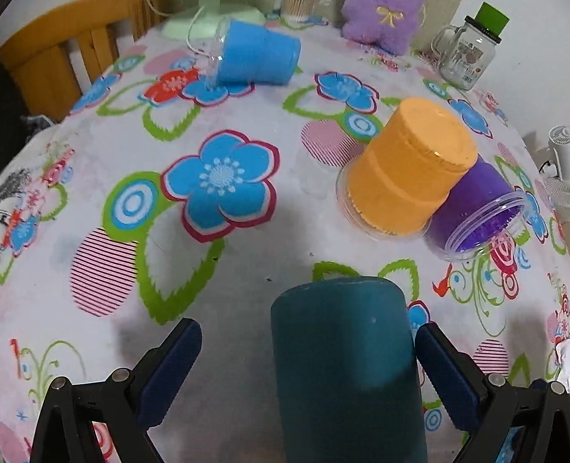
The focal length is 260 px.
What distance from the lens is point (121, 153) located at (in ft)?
0.582

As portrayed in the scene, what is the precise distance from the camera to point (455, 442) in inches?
4.15

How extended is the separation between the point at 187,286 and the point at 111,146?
5.87 inches

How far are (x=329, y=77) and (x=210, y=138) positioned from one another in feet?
0.543

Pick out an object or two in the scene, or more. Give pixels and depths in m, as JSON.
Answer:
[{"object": "orange cup", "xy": [413, 172], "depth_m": 0.120}, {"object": "blue cup", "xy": [258, 57], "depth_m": 0.193}, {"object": "flowered worktop", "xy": [95, 156], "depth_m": 0.174}, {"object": "teal cup", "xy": [346, 378], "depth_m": 0.080}, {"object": "purple cup", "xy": [476, 210], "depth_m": 0.125}]

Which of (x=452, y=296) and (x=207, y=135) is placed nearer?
(x=452, y=296)

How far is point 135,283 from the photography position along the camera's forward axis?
0.447 feet

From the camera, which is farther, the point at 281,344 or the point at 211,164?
the point at 211,164

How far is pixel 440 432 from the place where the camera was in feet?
0.361

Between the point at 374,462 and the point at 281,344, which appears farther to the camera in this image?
the point at 281,344

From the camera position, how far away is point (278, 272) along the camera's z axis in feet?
0.496

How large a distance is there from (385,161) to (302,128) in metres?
0.100

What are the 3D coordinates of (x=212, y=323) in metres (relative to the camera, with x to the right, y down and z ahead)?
(-0.041, 0.050, 0.134)

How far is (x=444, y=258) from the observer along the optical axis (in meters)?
0.170

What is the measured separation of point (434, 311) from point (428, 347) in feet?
0.249

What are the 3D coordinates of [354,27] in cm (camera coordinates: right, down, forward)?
(10.5, -34.0, 31.3)

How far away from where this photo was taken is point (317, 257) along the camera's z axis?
0.519 feet

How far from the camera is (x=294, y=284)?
149mm
